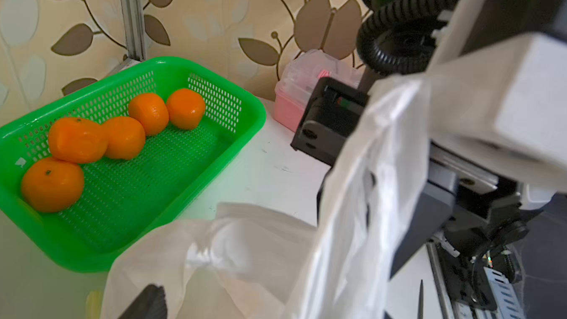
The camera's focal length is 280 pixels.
the orange at x=52, y=184 lateral side vs the fingertips = left
fingertip plane to the green basket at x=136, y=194 (mm) = 305
jaw alignment to the white bag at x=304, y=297 (mm; use signs: + is right and up) = [13, 14]
L/R of the green basket w.r.t. gripper = left
approach-axis distance from the jaw tips to the orange at x=52, y=184 (mm) = 255
